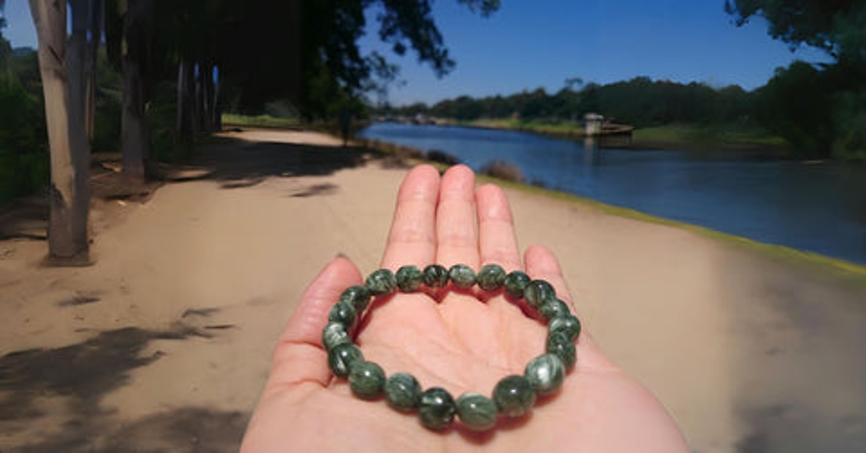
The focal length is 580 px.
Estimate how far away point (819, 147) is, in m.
0.213
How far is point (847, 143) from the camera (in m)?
0.208
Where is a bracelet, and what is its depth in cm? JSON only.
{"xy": [435, 396], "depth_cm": 15.8}
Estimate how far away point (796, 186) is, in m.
0.223
